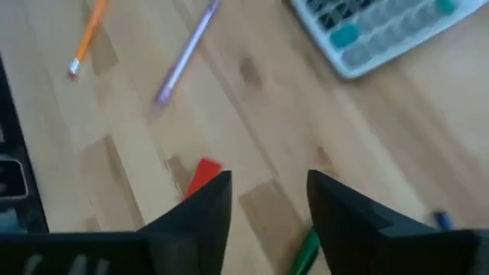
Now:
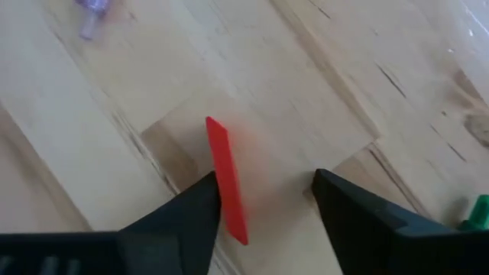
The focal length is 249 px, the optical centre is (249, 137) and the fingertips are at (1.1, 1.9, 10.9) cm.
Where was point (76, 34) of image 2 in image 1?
[151, 112]
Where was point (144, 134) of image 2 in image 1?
[169, 160]
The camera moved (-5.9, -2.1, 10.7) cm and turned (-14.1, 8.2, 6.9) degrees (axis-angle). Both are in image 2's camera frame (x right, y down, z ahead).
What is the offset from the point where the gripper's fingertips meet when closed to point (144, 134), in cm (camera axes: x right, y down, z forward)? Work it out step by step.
In image 1: (169, 160)
Lens distortion: small
With the camera's turn undone = (169, 160) rotated by (14.1, -8.2, -6.9) degrees = (127, 110)
Disparity in y = 110 - 134 = -24 px
Pixels from centre = 110 - 137 = -27 px
Depth = (focal length * move down - pixels from centre * move ahead) / disparity = (249 * (-2.1) - (-27) * 10.7) / (-24) = (-522.9 - (-288.9)) / (-24) = -234 / (-24) = 9.8 cm
Right of the camera = (x - centre x) * depth / focal length = (144 - 249) * 9.8 / 249 = -4.1 cm
Down from the camera = (y - centre y) * depth / focal length = (134 - 137) * 9.8 / 249 = -0.1 cm
Offset = (right, down, depth) - fingertips = (-4.1, -0.1, 9.8) - (1.1, 1.9, 10.9) = (-5.2, -2.0, -1.1) cm
Between the fingers? no
